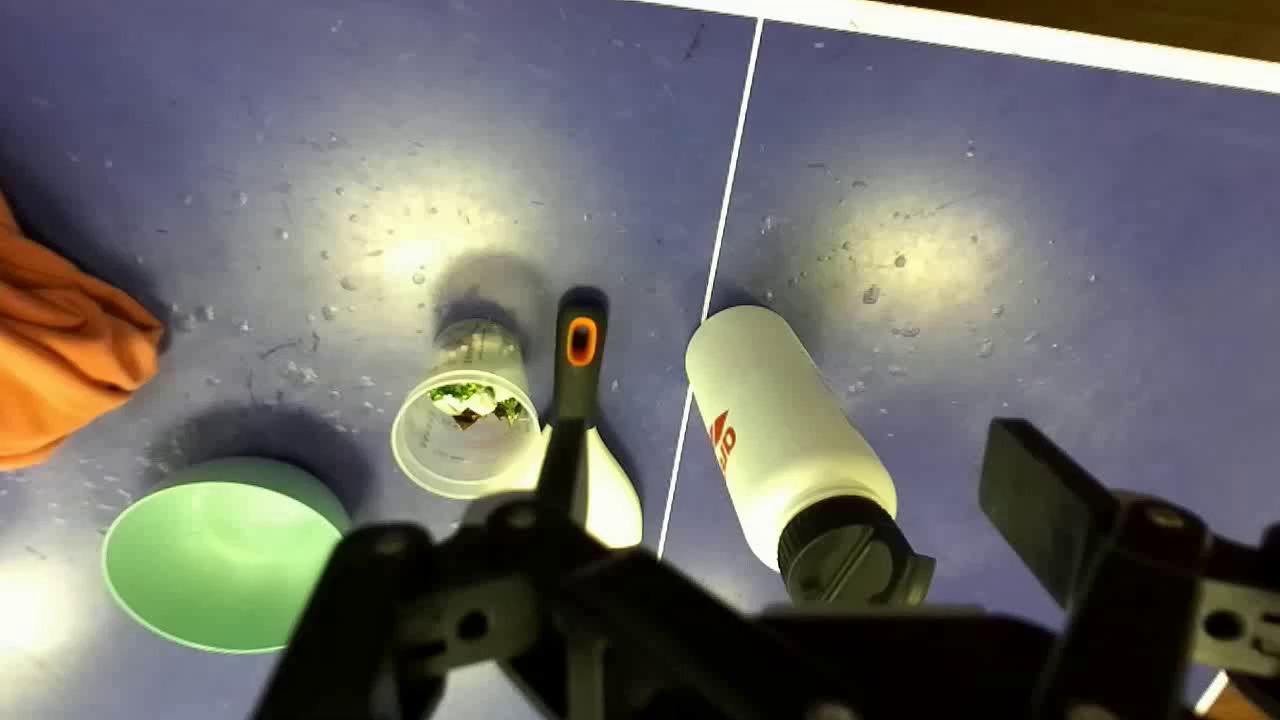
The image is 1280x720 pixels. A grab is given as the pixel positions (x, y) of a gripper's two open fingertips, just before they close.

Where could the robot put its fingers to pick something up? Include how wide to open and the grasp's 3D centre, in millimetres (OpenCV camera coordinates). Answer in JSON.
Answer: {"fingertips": [[107, 472], [229, 519]], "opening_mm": 86, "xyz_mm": [-351, 100, 542]}

